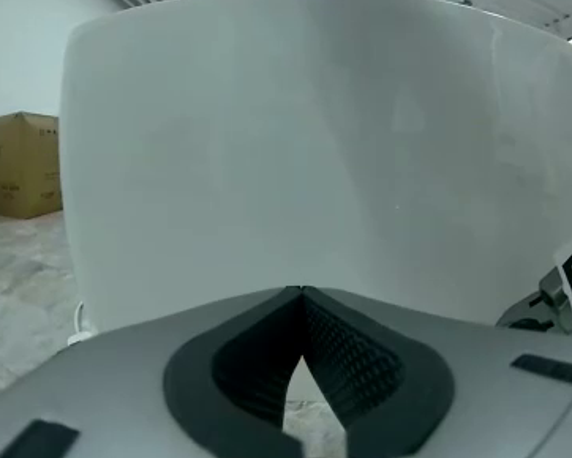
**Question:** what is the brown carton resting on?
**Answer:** it's resting on the pale floor.

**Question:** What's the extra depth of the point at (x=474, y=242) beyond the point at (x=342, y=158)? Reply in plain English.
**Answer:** 40 mm.

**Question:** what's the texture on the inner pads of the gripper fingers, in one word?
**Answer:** bumpy

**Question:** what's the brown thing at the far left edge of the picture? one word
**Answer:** box

